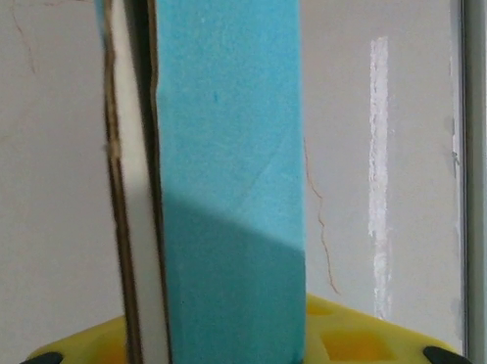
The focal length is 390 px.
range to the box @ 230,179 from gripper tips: 1.9 inches
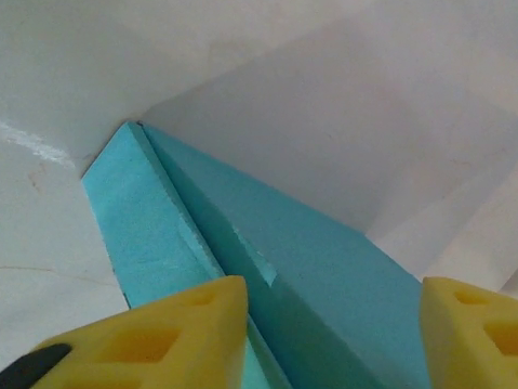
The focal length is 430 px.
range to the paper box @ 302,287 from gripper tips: 0.4 inches
